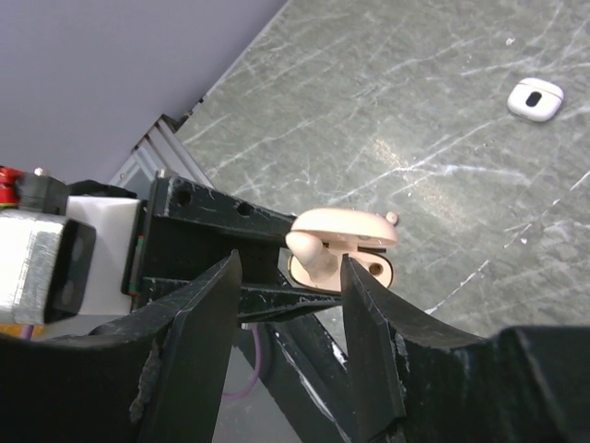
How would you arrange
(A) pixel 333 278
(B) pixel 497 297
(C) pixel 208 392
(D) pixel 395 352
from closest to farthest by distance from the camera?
(D) pixel 395 352, (C) pixel 208 392, (A) pixel 333 278, (B) pixel 497 297

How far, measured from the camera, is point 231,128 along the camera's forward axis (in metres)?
0.61

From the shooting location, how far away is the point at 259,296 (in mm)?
191

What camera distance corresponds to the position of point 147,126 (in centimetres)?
66.3

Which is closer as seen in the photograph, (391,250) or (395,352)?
(395,352)

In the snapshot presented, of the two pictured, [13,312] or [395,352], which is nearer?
[395,352]

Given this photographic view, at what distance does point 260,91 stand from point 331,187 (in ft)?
0.70

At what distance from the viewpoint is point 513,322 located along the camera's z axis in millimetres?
408

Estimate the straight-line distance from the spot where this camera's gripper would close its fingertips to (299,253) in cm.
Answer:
2.4

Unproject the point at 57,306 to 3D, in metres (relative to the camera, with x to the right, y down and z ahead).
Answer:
(-0.099, 0.035, 0.145)

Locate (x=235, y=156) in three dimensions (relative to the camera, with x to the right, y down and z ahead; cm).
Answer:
(-10.9, -10.3, 59.6)

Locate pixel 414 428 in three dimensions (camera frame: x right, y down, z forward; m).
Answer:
(0.019, 0.035, 0.060)

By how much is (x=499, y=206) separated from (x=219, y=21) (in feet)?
1.68

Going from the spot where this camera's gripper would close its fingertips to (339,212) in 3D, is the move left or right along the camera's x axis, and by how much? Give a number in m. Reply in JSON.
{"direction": "right", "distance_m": 0.024}

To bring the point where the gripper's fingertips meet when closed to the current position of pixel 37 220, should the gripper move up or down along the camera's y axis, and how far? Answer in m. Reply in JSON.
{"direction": "up", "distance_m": 0.018}

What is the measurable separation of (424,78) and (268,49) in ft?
0.88

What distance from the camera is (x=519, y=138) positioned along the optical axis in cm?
43.8

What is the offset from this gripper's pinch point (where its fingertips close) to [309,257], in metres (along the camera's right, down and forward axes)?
(0.009, -0.001, 0.024)

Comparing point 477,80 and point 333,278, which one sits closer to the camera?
point 333,278

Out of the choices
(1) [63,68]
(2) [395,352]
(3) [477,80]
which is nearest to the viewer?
(2) [395,352]

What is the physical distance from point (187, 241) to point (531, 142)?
427 millimetres

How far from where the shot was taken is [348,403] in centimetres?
45.8

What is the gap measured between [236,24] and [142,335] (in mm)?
658

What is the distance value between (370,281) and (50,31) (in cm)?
55.3

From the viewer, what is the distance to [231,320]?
13.3 cm

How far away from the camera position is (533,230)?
1.367 feet

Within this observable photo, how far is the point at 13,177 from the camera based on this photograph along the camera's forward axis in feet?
0.46
